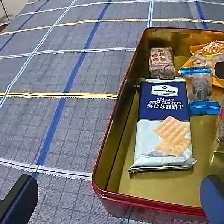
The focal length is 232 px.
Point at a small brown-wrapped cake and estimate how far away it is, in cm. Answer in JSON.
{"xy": [161, 62], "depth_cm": 28.4}
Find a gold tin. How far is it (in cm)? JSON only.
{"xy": [105, 160], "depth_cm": 18.9}
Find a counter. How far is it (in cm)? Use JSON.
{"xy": [30, 93], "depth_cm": 32.2}
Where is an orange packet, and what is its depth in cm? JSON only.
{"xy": [213, 51], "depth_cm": 26.6}
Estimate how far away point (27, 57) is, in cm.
39.6
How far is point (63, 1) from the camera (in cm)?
58.6
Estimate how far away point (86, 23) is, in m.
0.451
